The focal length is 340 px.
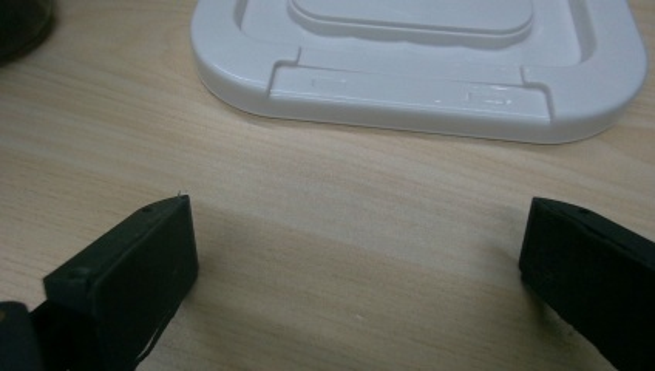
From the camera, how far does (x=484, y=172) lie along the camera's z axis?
0.364 ft

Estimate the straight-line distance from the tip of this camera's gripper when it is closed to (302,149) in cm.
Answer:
2.6

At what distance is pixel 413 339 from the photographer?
0.289 ft

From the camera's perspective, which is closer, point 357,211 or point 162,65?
point 357,211

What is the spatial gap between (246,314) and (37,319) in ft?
0.165

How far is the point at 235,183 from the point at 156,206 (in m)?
0.039

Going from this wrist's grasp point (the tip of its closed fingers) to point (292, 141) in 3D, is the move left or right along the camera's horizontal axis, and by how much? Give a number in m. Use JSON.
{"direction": "left", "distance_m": 0.021}

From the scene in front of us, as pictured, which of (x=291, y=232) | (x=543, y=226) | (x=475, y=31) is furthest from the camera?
(x=475, y=31)

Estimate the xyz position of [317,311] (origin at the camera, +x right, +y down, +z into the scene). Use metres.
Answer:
(-0.003, 0.034, 0.092)

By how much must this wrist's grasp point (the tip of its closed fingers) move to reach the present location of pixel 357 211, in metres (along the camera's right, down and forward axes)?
(0.001, 0.002, -0.007)

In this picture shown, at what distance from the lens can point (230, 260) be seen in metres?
0.098

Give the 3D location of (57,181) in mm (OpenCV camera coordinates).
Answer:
(-90, -1, 111)

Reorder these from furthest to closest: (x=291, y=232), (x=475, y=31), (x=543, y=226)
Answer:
(x=475, y=31)
(x=291, y=232)
(x=543, y=226)

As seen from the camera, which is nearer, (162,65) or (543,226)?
(543,226)

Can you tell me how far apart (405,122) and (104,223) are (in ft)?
0.338

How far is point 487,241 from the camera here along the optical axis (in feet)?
0.329

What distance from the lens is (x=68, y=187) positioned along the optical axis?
11.0cm

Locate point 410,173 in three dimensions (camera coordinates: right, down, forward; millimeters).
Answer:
(27, -4, 111)

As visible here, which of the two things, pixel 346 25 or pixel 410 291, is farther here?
pixel 346 25

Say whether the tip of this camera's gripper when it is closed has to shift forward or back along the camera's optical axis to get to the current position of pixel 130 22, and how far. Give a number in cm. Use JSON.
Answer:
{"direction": "forward", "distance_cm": 3.5}

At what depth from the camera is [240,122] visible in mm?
121

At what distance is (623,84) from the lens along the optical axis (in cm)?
11.3

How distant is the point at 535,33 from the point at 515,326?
112 mm

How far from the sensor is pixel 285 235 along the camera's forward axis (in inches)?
4.00

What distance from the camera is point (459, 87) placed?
11.4 centimetres

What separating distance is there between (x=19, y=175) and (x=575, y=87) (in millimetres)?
190

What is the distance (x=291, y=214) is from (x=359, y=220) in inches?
0.83
